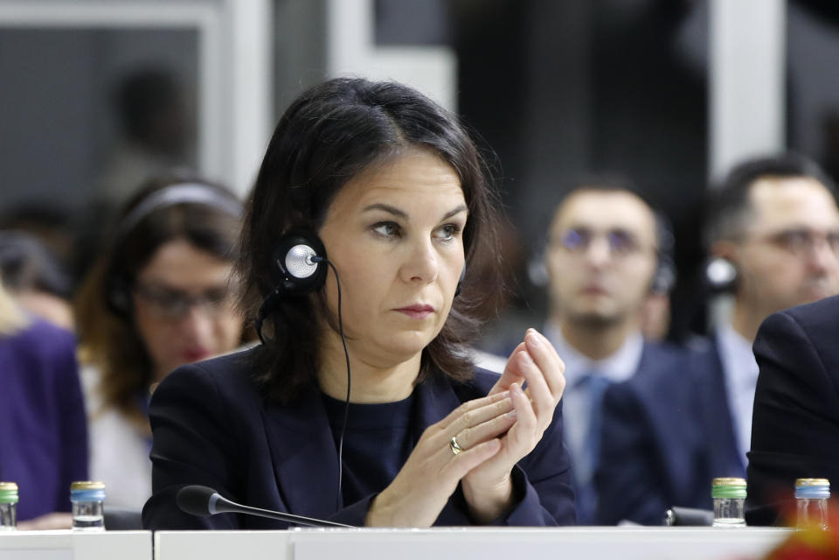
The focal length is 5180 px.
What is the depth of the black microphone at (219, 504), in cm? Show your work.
Opposite edges: (180, 510), (351, 525)
Actual size across the line of sight ≈ 17.5 cm
Apparent size = √((351 − 180)² + (525 − 510)²) = 172 px
Depth = focal length × actual size / apparent size = 5180 × 17.5 / 172 = 527.0 cm
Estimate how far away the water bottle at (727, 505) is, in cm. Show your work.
Opposite edges: (729, 477), (729, 527)
Actual size across the line of sight ≈ 5.1 cm
Apparent size = 527 − 477 = 50 px
Depth = focal length × actual size / apparent size = 5180 × 5.1 / 50 = 528.4 cm
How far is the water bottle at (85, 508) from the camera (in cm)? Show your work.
Opposite edges: (88, 480), (88, 530)
Actual size across the line of sight ≈ 5.0 cm
Apparent size = 530 − 480 = 50 px
Depth = focal length × actual size / apparent size = 5180 × 5.0 / 50 = 518.0 cm
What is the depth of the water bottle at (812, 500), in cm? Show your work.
Opposite edges: (821, 478), (821, 528)
Actual size across the line of sight ≈ 5.1 cm
Apparent size = 528 − 478 = 50 px
Depth = focal length × actual size / apparent size = 5180 × 5.1 / 50 = 528.4 cm
